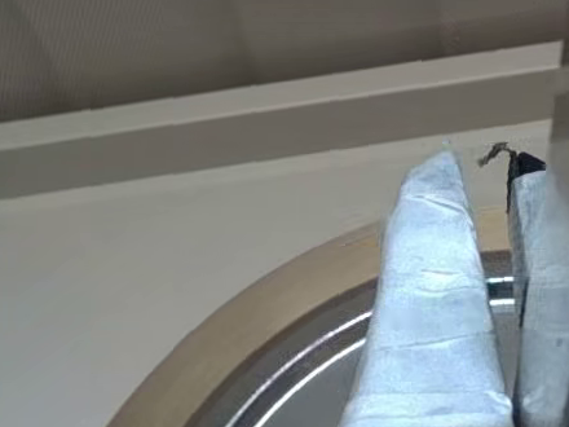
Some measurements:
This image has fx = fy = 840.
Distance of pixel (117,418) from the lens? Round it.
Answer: Estimated at 27 cm.
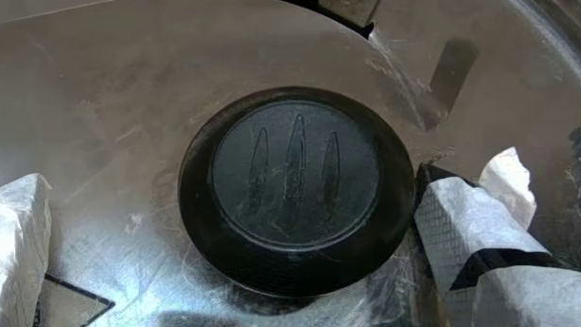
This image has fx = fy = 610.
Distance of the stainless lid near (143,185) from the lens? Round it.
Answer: Estimated at 10 cm.
